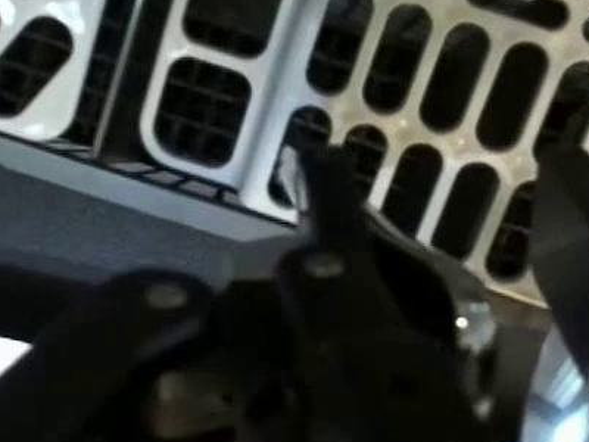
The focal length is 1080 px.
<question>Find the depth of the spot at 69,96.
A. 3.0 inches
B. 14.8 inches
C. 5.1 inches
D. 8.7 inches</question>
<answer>D</answer>
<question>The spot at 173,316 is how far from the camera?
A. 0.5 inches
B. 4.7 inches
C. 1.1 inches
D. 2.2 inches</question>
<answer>B</answer>
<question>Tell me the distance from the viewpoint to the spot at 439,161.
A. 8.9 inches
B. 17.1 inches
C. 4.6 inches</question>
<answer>A</answer>
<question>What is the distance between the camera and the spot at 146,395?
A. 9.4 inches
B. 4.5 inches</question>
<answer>B</answer>
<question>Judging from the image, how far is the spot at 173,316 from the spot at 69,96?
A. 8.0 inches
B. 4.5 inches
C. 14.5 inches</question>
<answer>B</answer>
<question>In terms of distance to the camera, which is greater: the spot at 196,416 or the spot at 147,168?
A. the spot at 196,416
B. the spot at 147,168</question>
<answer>B</answer>
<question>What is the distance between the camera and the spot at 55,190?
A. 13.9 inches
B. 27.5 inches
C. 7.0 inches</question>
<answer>A</answer>
